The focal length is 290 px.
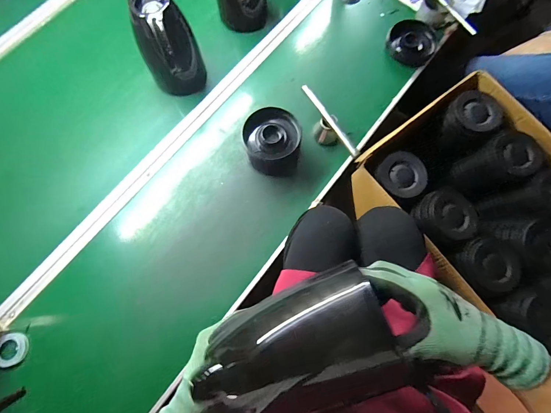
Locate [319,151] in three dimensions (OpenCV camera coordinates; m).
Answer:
(0.103, -0.129, 0.681)

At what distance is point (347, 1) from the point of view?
80.5cm

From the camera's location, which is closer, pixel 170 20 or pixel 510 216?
pixel 170 20

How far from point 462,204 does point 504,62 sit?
1.705 ft

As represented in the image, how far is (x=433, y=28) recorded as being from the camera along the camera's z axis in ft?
2.46

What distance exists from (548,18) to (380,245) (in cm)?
172.9

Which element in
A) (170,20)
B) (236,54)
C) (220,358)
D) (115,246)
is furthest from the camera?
(236,54)

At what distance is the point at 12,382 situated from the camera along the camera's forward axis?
56.1cm

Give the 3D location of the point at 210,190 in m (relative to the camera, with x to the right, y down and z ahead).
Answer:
(-0.149, -0.037, 0.660)

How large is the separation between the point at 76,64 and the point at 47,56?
0.233 ft

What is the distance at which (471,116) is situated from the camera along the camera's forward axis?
0.70 meters

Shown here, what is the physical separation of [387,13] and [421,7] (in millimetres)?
83

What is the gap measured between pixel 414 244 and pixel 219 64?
0.66m

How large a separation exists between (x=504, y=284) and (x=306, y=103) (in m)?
0.58

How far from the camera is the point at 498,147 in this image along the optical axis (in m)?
0.68

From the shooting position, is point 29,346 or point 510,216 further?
point 510,216

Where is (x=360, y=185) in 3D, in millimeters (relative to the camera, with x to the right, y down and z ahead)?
(195, -49, 663)

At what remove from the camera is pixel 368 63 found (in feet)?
2.45

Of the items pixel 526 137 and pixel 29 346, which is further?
pixel 526 137

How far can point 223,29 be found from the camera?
0.75m

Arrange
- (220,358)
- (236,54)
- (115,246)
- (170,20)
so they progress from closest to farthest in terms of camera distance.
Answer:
(220,358) → (170,20) → (115,246) → (236,54)

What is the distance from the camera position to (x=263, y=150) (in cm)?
61.0

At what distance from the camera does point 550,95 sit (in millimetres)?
758
